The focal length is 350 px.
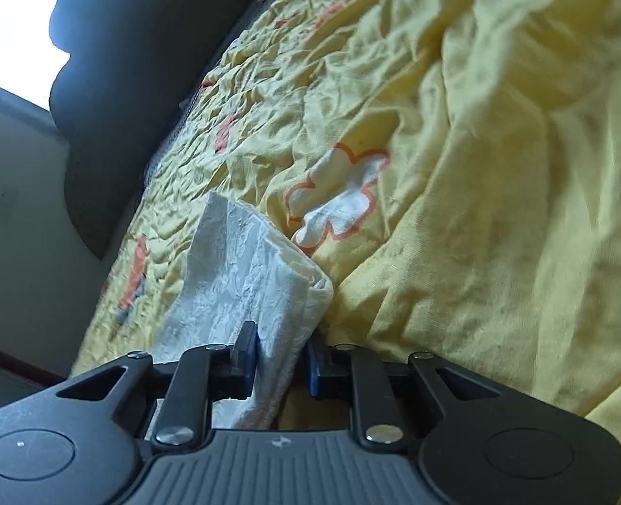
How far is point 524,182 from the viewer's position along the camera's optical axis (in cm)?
10.2

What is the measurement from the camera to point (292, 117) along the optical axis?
0.261 meters

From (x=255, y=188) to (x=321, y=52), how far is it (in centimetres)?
12.7

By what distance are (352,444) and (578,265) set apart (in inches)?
3.06

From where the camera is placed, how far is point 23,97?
3.312 ft

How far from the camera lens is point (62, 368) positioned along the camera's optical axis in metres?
1.344

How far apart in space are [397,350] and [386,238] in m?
0.050

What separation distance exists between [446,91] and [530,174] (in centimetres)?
7.0

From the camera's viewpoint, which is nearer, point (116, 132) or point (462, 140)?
point (462, 140)

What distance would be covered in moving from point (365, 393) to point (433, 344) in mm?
50

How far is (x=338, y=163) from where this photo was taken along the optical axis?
0.185 metres

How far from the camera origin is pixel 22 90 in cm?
99.8

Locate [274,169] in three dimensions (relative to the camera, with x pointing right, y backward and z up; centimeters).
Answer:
(-2.5, -25.1, 6.0)

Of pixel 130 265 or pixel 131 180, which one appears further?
pixel 131 180

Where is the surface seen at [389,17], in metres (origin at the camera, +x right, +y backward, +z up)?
(0.055, -0.192, 0.150)

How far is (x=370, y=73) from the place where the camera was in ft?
0.648

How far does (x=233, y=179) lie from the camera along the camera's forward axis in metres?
0.299

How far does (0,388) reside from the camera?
1.049 meters

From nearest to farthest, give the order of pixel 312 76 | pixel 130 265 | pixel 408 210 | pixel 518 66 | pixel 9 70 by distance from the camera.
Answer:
pixel 518 66
pixel 408 210
pixel 312 76
pixel 130 265
pixel 9 70

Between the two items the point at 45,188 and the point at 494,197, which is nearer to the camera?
the point at 494,197

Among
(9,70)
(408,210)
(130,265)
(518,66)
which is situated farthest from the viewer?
(9,70)

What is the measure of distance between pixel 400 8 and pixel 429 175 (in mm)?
128

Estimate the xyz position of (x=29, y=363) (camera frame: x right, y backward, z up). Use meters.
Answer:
(-1.320, -1.253, -0.541)
